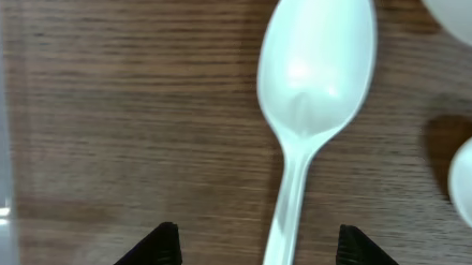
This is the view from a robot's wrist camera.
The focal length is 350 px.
[request] Where's the pale utensil near (x=316, y=63) relative to you, gripper frame, all three ways?
[reply] 0.8 in right, 1.5 in up and 1.5 in forward, gripper frame.
